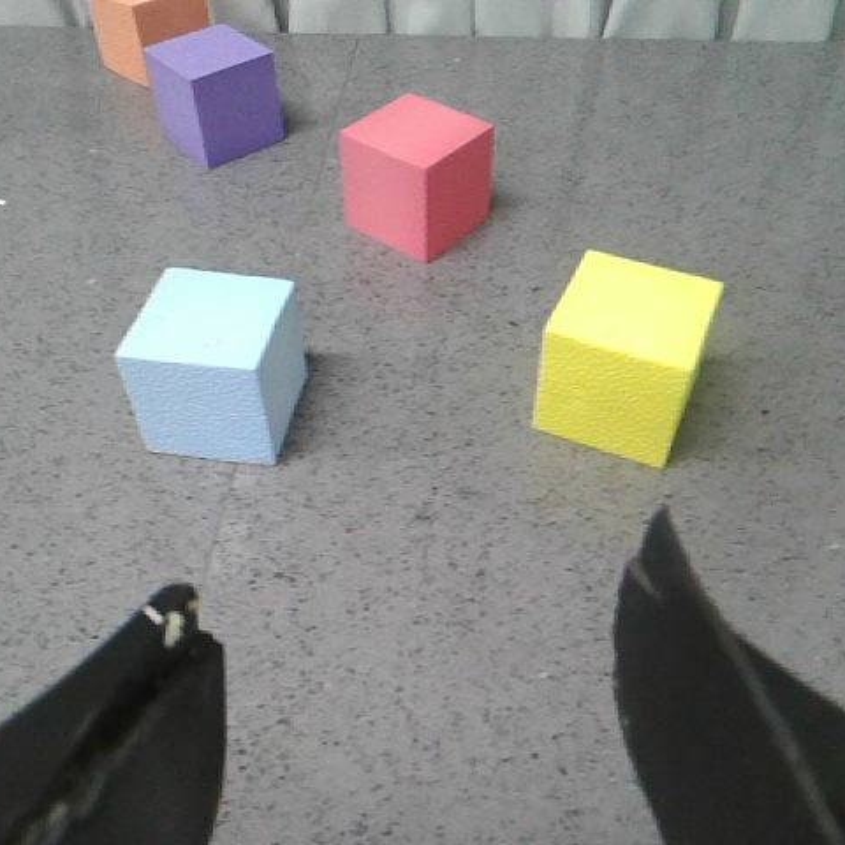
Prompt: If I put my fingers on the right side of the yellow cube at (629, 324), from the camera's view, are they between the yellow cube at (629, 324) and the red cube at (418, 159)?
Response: no

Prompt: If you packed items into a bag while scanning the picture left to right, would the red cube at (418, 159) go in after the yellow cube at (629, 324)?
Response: no

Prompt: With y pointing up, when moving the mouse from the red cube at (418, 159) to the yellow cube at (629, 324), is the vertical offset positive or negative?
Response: negative

